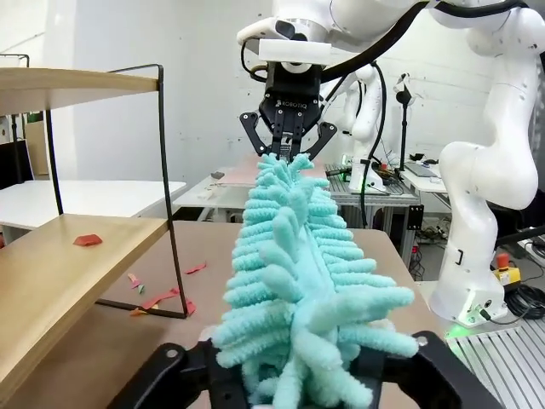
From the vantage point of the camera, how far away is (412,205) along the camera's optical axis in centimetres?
160.1

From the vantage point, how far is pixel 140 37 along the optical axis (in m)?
2.053

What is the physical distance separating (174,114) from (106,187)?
6.341ft

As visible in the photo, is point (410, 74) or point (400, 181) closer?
point (400, 181)

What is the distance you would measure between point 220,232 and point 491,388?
706 millimetres

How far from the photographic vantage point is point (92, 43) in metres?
1.492

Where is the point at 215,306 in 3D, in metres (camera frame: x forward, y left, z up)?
(0.473, 0.092, -0.155)

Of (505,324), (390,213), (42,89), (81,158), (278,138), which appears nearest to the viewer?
(42,89)

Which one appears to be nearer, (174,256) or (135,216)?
(174,256)

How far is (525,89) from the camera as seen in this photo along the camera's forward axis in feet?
1.378

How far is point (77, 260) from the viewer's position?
273 millimetres

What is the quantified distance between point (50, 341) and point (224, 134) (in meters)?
3.196

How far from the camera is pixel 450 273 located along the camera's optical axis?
59.6 cm

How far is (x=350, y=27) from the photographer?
0.360 meters

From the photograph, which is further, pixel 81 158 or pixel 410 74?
pixel 410 74

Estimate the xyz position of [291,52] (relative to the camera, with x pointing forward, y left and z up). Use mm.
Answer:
(293, -20, 163)

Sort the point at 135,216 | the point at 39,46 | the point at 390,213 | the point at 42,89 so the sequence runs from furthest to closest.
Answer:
the point at 39,46 → the point at 390,213 → the point at 135,216 → the point at 42,89

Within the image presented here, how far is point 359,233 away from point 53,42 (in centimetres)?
192.9

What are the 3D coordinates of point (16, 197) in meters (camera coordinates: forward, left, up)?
(1.168, 1.286, 0.060)

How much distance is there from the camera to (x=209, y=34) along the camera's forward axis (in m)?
2.863

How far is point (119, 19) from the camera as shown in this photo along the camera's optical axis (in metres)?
1.719

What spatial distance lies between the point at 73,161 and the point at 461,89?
145.05 inches

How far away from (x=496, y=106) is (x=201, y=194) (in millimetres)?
1732
